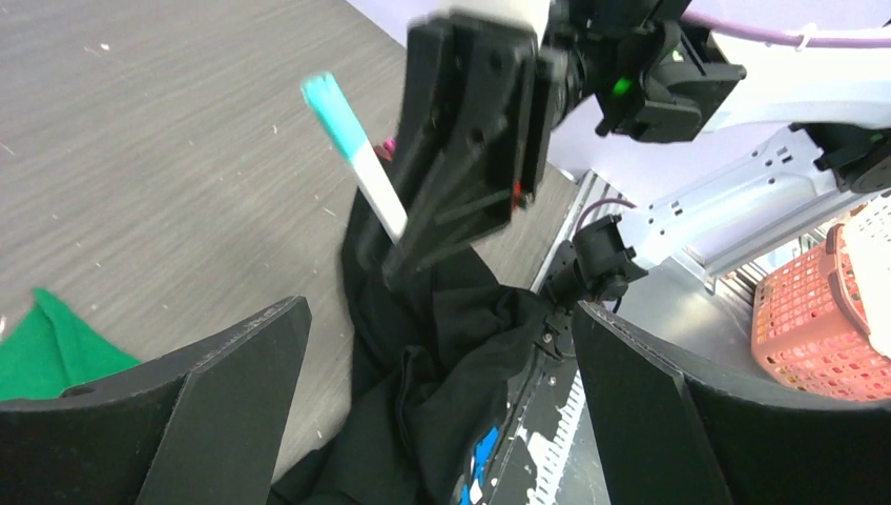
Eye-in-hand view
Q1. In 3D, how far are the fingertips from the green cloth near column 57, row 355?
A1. 37.9 cm

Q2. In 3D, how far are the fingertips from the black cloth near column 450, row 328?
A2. 33.2 cm

